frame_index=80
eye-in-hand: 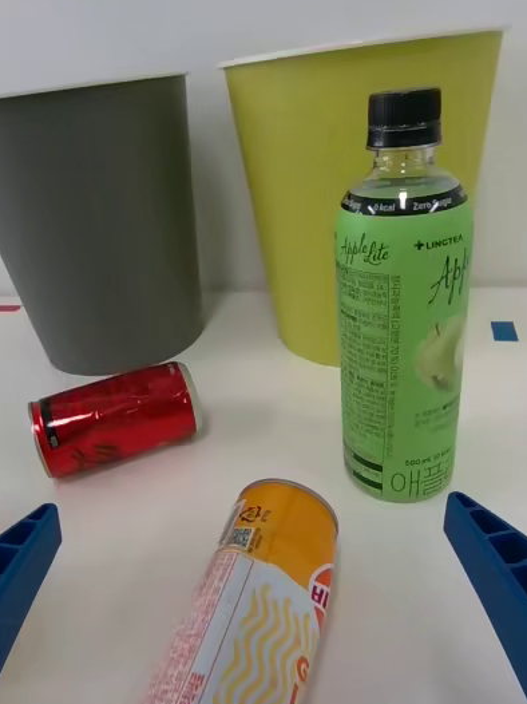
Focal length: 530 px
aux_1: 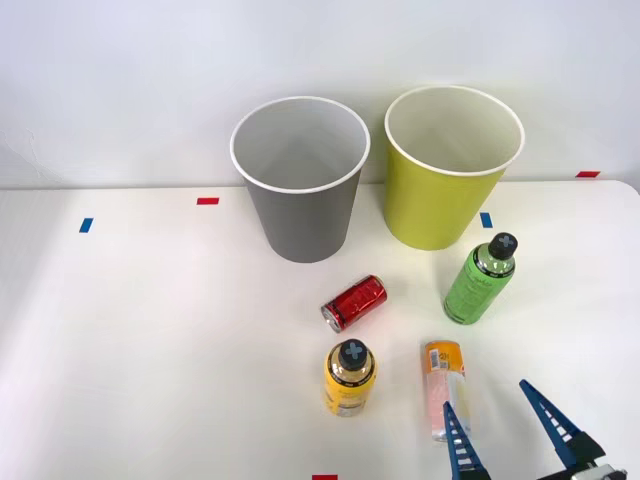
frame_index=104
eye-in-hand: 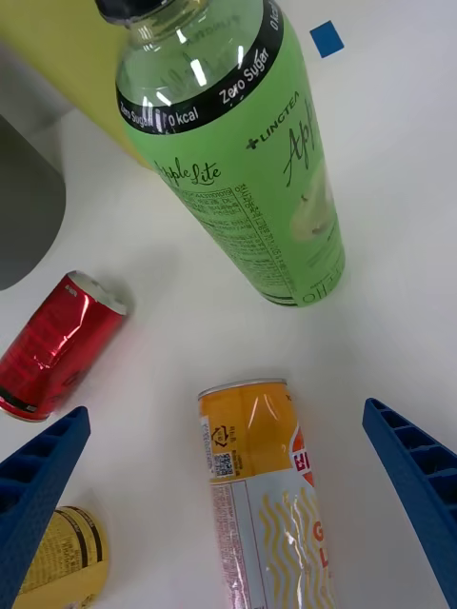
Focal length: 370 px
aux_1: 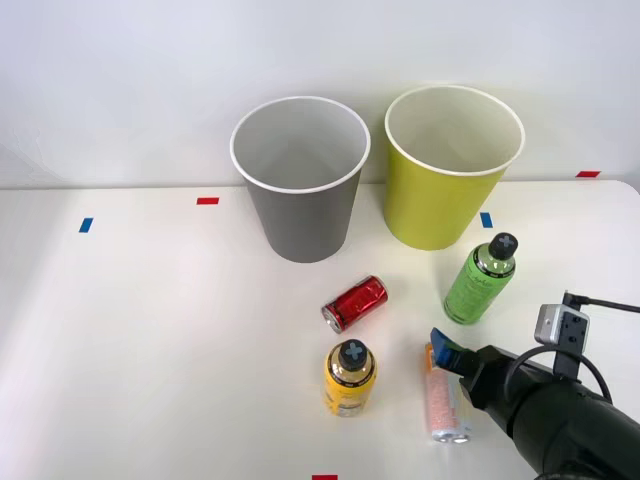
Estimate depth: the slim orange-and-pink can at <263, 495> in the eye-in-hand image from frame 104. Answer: 6.9 inches from the camera.
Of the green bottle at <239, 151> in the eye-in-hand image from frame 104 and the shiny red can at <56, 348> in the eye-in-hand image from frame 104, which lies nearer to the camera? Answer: the green bottle
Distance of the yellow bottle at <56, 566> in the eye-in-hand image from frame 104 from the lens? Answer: The yellow bottle at <56, 566> in the eye-in-hand image from frame 104 sits about 7.9 inches away.
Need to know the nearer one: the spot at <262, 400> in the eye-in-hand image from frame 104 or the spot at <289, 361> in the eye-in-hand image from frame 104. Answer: Pretty sure it's the spot at <262, 400> in the eye-in-hand image from frame 104.
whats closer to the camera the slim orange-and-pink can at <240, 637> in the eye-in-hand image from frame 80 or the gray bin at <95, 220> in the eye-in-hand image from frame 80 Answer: It looks like the slim orange-and-pink can is nearer.
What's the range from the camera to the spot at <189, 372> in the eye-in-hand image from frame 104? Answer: The depth is 10.3 inches.
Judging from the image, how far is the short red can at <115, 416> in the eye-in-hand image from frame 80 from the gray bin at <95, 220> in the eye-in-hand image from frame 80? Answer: approx 6.3 inches
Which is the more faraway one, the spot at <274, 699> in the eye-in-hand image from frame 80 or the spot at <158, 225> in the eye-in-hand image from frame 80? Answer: Looks like the spot at <158, 225> in the eye-in-hand image from frame 80.
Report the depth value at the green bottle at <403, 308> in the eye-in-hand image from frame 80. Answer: I'd say 9.3 inches.
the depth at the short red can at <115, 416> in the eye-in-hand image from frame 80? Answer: Estimated at 12.9 inches.
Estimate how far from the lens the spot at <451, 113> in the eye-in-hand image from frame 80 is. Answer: Roughly 13.4 inches from the viewpoint.
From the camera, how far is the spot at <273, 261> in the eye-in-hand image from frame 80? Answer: Looks like 17.0 inches.
